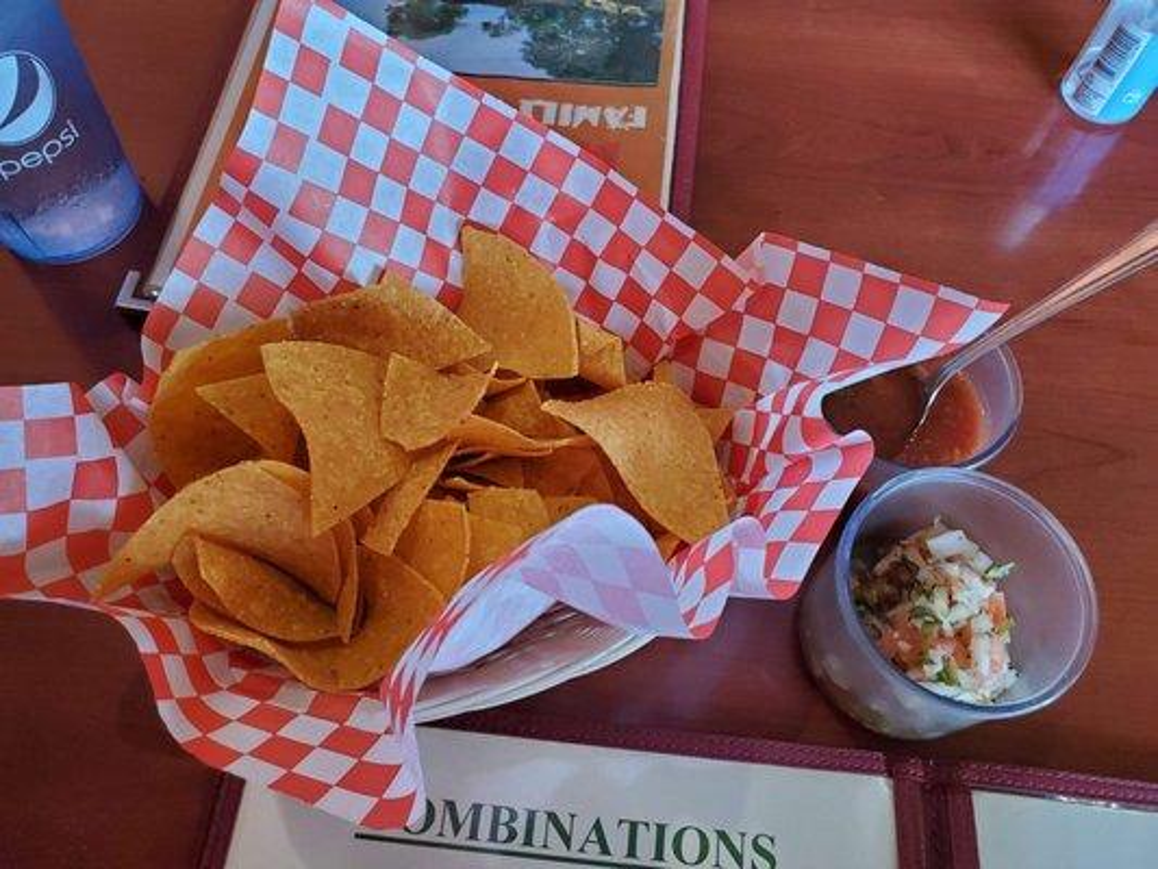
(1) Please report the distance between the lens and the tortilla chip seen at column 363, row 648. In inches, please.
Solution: 19.0 inches
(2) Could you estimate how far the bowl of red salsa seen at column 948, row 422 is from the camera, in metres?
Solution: 0.563 metres
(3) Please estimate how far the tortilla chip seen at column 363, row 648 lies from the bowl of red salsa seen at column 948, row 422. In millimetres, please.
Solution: 224 millimetres
